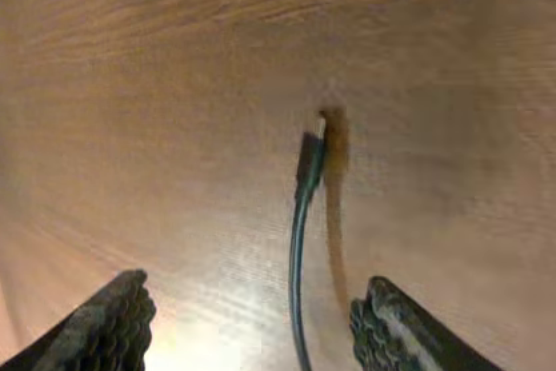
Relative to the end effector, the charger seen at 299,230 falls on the right.
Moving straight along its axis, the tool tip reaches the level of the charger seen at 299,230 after 7 centimeters.
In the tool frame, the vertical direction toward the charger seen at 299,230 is down.
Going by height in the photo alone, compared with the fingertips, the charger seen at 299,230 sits higher.
